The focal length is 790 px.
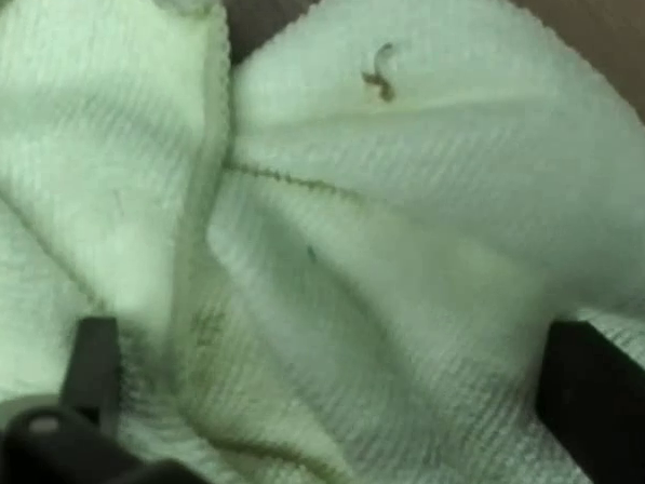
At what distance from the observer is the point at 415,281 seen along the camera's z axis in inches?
6.33

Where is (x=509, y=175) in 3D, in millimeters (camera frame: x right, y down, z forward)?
(34, -12, 154)

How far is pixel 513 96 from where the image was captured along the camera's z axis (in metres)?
0.152

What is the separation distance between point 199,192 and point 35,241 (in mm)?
32

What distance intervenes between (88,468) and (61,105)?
74 mm

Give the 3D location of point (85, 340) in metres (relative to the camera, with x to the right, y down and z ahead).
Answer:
(-0.043, 0.018, 0.139)

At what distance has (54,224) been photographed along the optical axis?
143 millimetres

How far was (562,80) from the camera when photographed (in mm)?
151

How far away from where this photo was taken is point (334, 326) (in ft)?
0.509

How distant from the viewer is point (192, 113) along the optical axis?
0.150 metres

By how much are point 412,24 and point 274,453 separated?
85 millimetres

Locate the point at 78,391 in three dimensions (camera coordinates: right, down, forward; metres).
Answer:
(-0.039, 0.024, 0.123)

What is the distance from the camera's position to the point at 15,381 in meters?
0.136

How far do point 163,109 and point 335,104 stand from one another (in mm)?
33

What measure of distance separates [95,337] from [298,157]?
0.169 feet

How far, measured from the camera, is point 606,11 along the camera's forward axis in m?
0.172

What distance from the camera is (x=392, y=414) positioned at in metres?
0.156

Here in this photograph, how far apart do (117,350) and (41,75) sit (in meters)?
0.055
